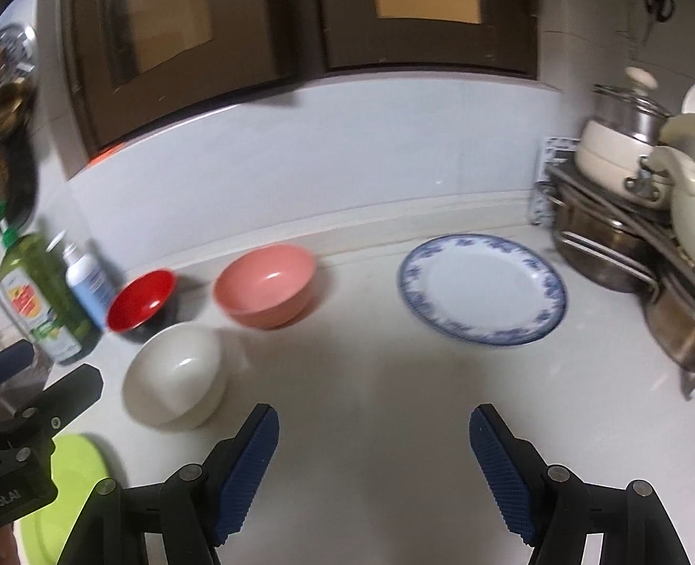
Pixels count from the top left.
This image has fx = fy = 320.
how much farther the spot at pixel 256,187 is than the spot at pixel 492,440 - 12.5 inches
direct distance the spot at pixel 621,323–the spot at pixel 523,291 - 5.5 inches
nearer item, the spot at pixel 513,178 vs the spot at pixel 523,291 - the spot at pixel 523,291
true distance the spot at pixel 418,490 to the spot at pixel 256,187 - 15.1 inches
the spot at pixel 621,323 camera range - 11.3 inches
